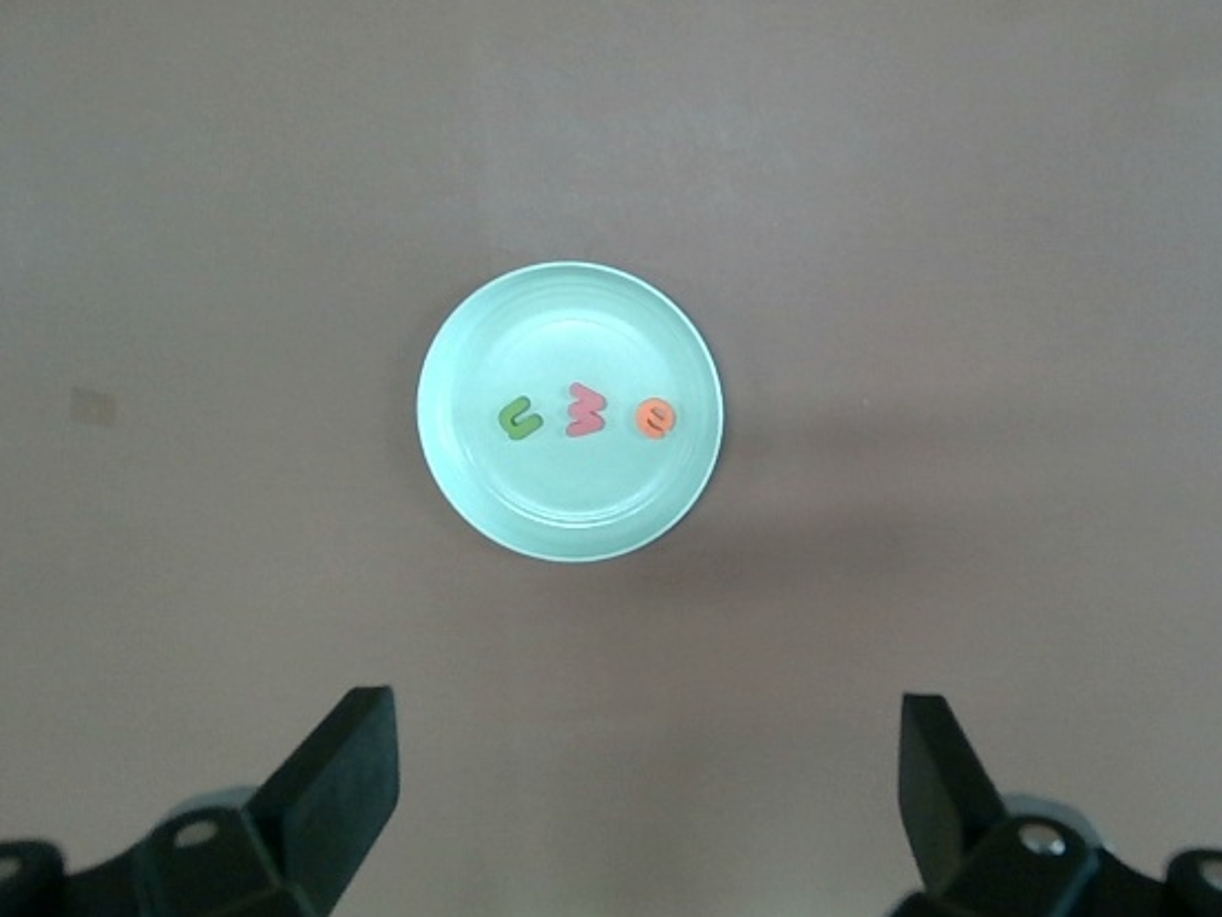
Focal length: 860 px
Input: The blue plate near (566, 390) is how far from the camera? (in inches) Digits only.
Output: 22.6
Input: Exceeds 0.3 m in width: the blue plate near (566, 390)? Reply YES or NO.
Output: NO
